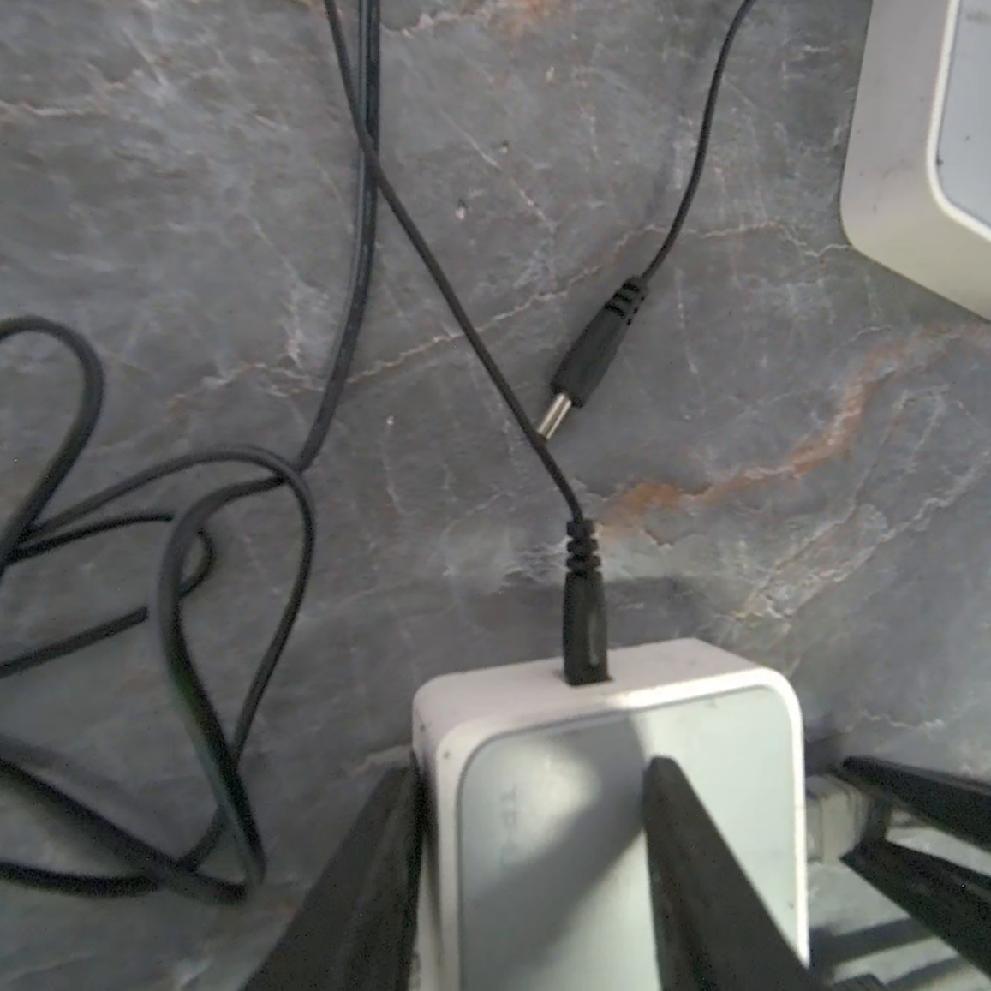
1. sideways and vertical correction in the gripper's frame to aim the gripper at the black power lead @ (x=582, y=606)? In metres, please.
To center the black power lead @ (x=582, y=606) on the tool axis, the gripper moves 0.012 m to the right and 0.022 m up.
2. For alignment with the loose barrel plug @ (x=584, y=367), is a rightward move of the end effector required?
Yes
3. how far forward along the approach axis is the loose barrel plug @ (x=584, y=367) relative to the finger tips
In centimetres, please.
Measured along the approach axis, the fingertips are short of the loose barrel plug @ (x=584, y=367) by 4.6 cm.
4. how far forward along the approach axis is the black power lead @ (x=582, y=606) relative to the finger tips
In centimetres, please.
Along where the gripper points, the separation between its tips and the black power lead @ (x=582, y=606) is 2.0 cm.
